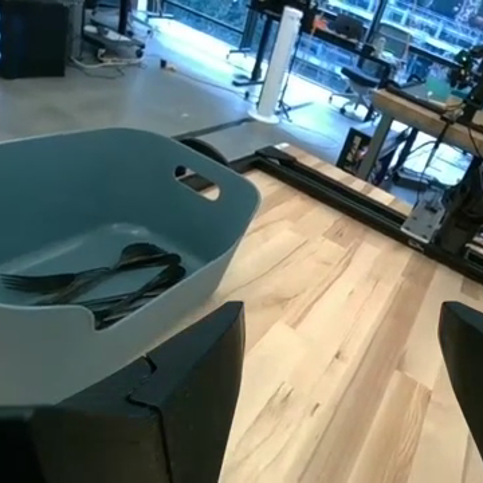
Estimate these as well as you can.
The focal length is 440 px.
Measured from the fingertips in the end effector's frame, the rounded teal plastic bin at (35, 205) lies 25.7 cm to the left, 4.5 cm down and 28.6 cm forward.
